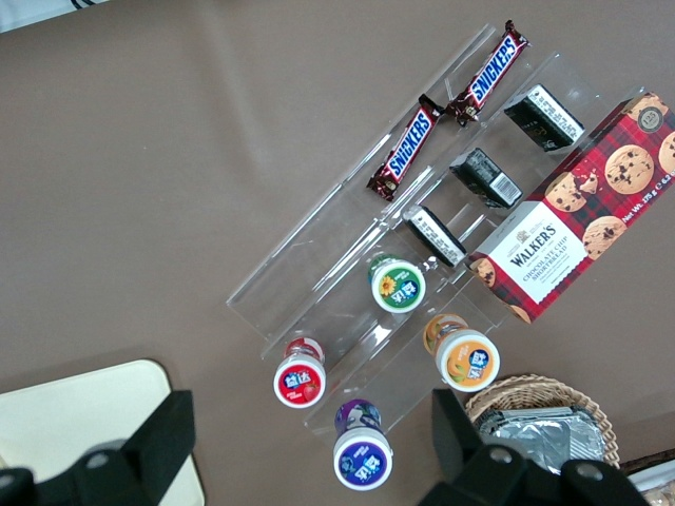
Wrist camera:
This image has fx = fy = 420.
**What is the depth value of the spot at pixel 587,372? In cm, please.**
about 59.8 cm

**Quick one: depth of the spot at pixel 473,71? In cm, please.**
about 54.9 cm

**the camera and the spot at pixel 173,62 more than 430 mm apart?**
yes

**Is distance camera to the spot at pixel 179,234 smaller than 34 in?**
yes

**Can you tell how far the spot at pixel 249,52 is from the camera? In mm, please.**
about 546 mm

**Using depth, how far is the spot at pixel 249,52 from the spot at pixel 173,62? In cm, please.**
about 9.8 cm

